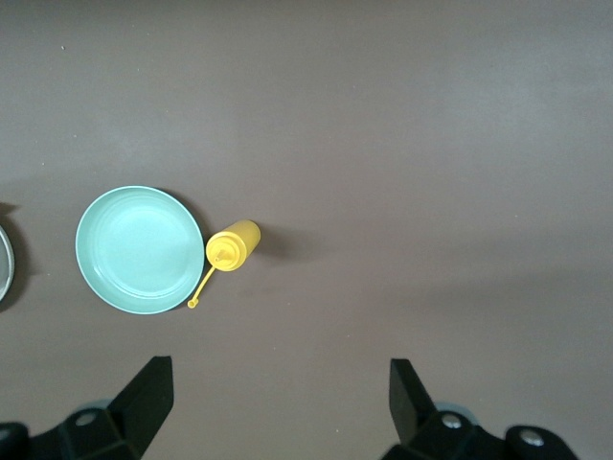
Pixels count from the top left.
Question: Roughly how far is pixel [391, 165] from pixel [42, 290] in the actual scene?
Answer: 59.2 cm

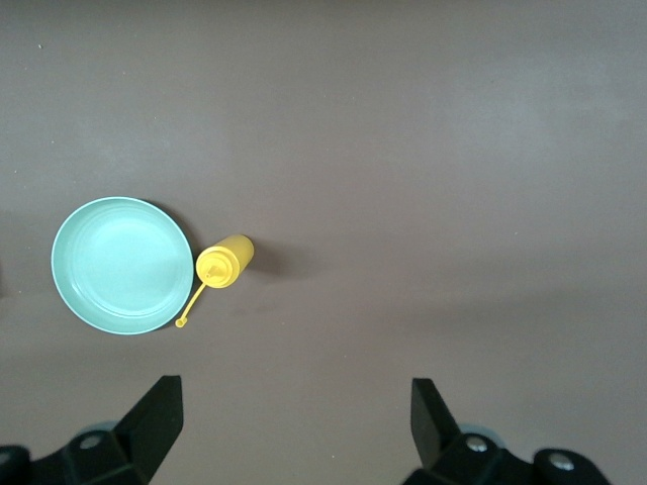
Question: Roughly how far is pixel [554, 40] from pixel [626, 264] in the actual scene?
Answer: 34.4 cm

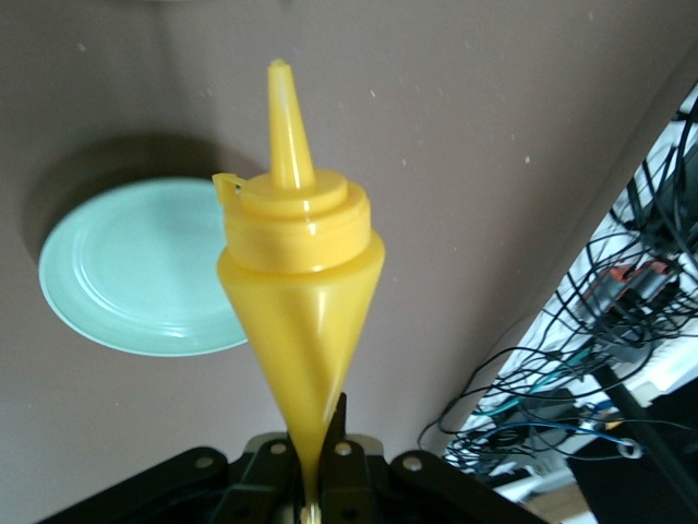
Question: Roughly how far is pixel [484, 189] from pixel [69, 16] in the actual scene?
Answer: 33.8 cm

